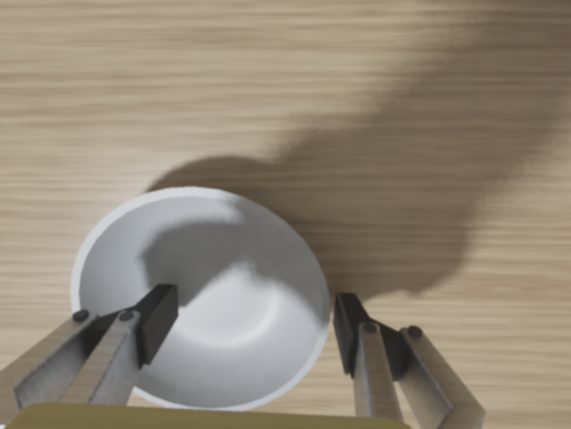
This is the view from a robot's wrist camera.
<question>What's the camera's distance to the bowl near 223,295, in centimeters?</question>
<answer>12.7</answer>
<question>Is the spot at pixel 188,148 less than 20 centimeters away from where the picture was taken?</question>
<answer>Yes.</answer>
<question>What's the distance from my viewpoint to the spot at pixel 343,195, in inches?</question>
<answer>4.7</answer>
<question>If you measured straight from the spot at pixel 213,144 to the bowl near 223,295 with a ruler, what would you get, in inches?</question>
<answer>2.5</answer>
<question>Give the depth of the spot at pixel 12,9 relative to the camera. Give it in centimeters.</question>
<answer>10.1</answer>
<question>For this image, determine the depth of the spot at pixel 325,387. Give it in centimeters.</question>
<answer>14.6</answer>
